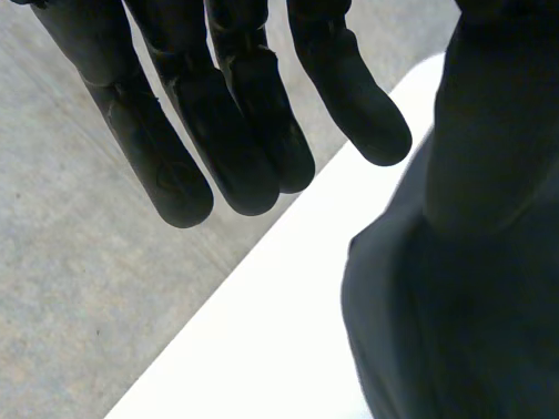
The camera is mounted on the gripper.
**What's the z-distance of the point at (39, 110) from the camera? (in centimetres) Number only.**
62.2

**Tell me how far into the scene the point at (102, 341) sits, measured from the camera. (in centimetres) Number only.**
66.8

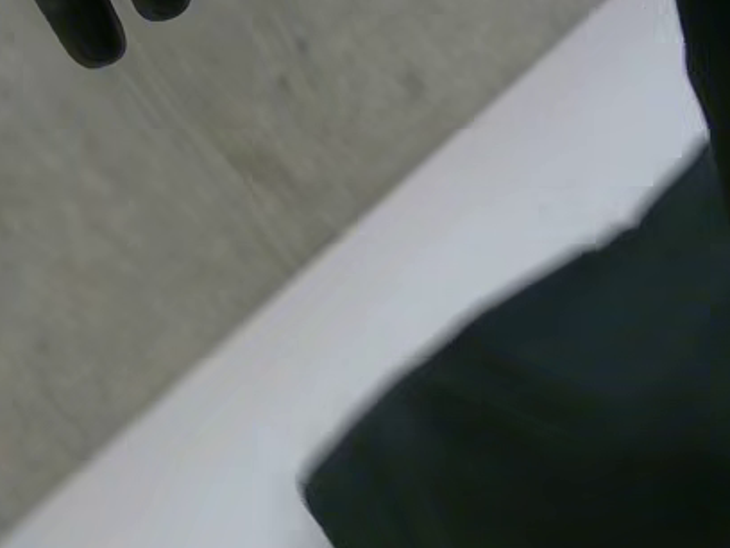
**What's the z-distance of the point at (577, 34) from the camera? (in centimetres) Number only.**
75.5

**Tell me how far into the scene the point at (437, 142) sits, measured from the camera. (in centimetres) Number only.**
71.5

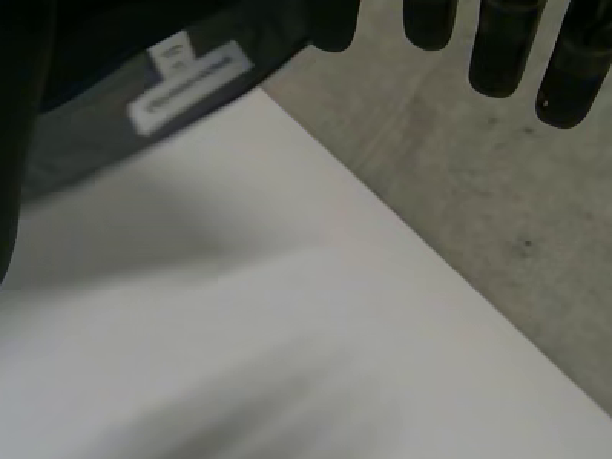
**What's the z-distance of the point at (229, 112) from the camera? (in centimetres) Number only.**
69.5

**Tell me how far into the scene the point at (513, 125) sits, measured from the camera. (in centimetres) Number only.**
63.4

